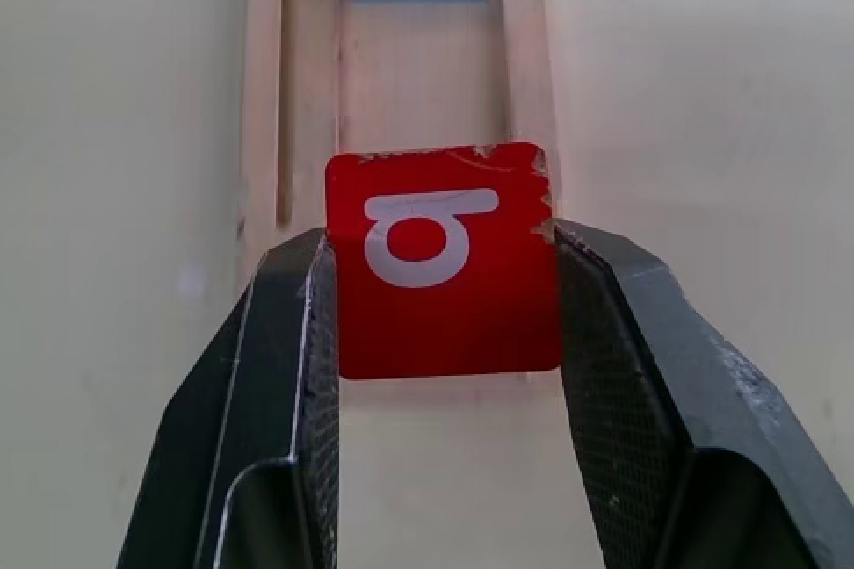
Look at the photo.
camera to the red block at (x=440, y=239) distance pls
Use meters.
0.096 metres, roughly.

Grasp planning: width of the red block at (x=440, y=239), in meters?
roughly 0.030 metres

